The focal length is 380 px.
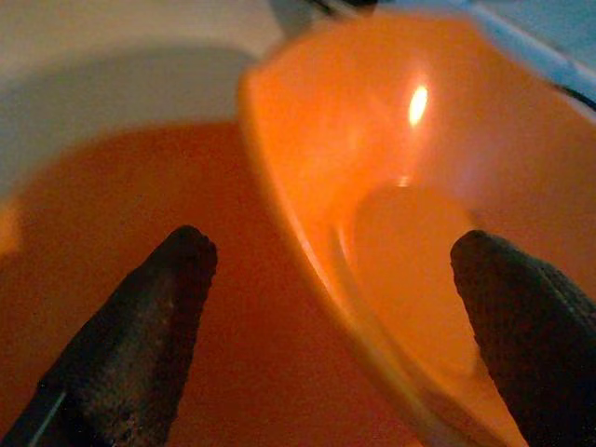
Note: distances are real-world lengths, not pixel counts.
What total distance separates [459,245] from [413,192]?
0.255ft

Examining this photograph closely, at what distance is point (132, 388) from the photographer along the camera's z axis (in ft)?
0.196

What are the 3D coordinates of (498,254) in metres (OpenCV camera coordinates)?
(0.045, 0.007, 0.085)

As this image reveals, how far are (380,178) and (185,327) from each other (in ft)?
0.372

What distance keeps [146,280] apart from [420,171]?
13.9cm

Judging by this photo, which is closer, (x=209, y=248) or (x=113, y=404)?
(x=113, y=404)

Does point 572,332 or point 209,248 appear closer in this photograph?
point 572,332

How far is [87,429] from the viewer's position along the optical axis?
54 millimetres

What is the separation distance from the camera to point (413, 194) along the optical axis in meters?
0.173

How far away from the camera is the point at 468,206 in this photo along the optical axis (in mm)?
179

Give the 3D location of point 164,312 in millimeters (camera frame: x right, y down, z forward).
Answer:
(-25, 17, 69)

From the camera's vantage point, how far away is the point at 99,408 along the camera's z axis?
55 mm

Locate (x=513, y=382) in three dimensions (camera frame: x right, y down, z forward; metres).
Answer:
(0.042, 0.032, 0.074)

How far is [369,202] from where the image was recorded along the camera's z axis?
0.160 metres

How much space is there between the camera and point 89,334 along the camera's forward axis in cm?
6.0

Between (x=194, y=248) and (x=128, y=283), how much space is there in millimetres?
17

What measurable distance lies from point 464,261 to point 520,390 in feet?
0.107

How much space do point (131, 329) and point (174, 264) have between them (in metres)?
0.017

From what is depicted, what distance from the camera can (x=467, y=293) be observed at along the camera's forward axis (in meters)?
0.093

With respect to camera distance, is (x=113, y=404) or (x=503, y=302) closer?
(x=113, y=404)

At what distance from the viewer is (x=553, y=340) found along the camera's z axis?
6.5 centimetres
